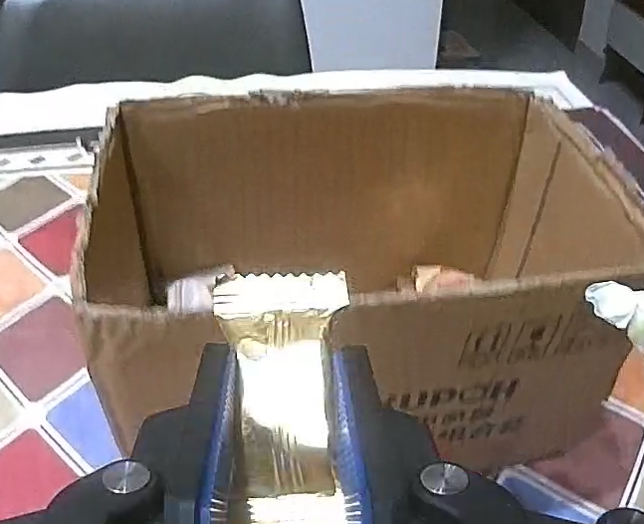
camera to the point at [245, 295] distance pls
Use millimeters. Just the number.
136
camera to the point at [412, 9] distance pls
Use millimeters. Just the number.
1389
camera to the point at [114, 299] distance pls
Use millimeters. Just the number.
252
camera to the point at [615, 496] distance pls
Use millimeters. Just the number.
299
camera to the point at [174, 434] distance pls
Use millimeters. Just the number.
94
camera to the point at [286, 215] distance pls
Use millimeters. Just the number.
351
